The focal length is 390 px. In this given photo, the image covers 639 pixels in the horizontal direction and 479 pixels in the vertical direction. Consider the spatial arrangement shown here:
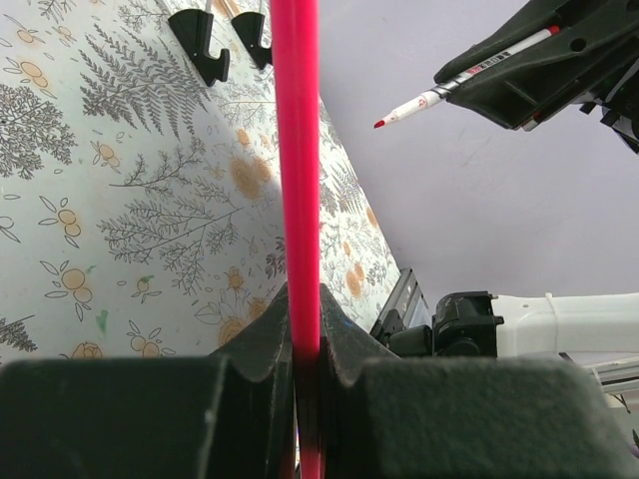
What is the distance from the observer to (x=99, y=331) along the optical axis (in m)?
0.211

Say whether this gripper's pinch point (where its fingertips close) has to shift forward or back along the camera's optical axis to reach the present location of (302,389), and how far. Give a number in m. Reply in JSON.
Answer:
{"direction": "back", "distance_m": 0.057}

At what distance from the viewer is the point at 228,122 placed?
406 millimetres

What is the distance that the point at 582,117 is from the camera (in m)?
0.628

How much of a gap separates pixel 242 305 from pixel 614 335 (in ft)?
1.295

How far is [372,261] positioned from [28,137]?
0.498 m

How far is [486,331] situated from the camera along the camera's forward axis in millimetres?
445

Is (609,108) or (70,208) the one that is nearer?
(70,208)

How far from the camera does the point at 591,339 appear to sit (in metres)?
0.422

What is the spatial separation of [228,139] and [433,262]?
0.528 metres

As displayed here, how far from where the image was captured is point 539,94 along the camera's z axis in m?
0.266

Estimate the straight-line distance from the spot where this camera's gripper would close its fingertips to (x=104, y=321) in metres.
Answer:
0.134

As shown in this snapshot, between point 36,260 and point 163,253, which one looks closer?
point 36,260

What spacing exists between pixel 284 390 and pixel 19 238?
7.21 inches

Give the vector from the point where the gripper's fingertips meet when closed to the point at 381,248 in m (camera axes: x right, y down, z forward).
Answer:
(0.127, -0.008, 0.553)

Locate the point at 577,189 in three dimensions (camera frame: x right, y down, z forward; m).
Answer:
(0.454, -0.092, 0.660)

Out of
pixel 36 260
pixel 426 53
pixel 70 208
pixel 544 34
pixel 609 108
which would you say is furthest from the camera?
pixel 426 53

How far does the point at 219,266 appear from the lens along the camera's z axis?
1.024 ft

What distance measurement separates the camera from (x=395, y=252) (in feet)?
2.626

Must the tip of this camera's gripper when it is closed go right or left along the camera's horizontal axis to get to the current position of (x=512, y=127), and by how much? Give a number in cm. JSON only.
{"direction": "right", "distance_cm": 14.8}

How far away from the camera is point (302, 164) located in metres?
0.065

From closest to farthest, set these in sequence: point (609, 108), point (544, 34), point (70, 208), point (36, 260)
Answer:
point (36, 260)
point (70, 208)
point (544, 34)
point (609, 108)

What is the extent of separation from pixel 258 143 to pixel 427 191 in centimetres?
41.3

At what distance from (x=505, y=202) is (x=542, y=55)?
51.6 centimetres

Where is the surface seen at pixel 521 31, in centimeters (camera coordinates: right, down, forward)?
(13.1, -13.2, 24.1)

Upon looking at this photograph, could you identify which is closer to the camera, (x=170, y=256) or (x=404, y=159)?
(x=170, y=256)

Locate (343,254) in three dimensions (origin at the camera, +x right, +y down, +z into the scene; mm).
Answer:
(45, 16, 543)
